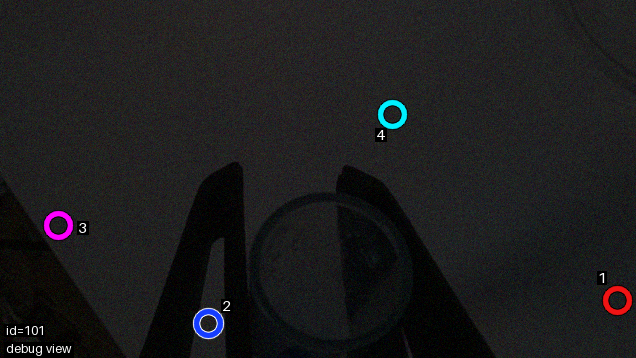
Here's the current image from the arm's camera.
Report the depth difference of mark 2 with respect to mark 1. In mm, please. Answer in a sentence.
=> The gap is 131 mm.
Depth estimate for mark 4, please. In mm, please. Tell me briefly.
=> Estimated at 249 mm.
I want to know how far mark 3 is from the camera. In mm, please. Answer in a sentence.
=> It's roughly 415 mm from the lens.
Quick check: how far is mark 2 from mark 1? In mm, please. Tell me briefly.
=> Around 222 mm.
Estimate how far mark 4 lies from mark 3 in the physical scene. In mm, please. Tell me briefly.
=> Approximately 275 mm.
